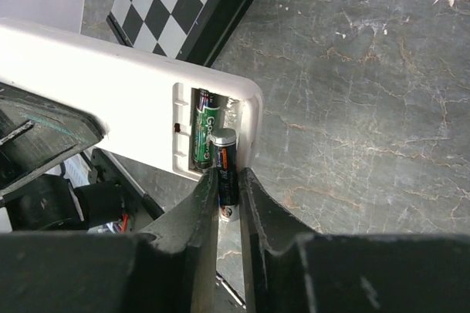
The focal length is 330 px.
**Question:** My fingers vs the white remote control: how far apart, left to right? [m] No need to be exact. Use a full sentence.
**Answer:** For the fingers to line up with the white remote control, the hand should shift 0.05 m to the left.

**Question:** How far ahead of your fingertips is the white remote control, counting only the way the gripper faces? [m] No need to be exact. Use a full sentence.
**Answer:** Along the tool axis, the white remote control sits beyond the tool tip by 0.02 m.

